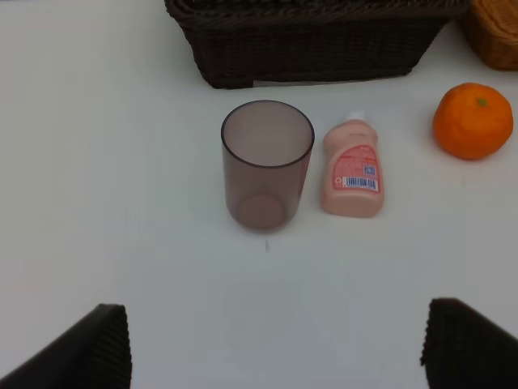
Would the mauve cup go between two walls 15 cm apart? yes
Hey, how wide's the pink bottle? 4.6 cm
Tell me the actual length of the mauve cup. 10.8 cm
